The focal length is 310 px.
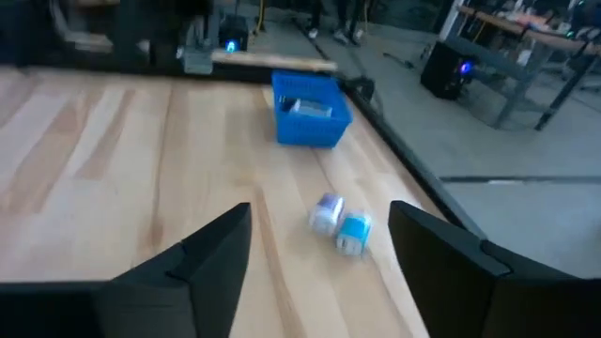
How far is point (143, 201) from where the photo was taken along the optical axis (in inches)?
12.81

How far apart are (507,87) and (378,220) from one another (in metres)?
3.566

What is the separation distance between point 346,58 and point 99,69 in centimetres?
349.1

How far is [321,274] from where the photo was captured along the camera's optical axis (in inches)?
11.72

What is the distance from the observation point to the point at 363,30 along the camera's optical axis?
184.56 inches

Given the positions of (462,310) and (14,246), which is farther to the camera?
(14,246)

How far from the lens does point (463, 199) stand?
187.7 cm

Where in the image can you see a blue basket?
(310, 111)

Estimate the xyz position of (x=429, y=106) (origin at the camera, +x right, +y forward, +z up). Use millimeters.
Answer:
(1282, 2982, 589)

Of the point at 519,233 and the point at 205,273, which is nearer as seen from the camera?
the point at 205,273

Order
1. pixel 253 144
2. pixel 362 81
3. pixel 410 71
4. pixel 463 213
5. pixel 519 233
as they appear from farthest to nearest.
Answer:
pixel 410 71 > pixel 519 233 > pixel 362 81 > pixel 253 144 > pixel 463 213

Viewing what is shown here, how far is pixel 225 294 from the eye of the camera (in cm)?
7.9

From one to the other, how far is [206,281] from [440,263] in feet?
0.185

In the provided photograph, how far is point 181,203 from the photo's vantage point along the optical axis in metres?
0.335

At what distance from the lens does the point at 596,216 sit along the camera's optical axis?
6.554 feet

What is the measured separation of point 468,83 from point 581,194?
150.9 cm

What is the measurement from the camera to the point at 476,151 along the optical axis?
7.905 ft

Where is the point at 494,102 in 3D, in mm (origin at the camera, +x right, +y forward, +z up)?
(2069, 3201, 675)
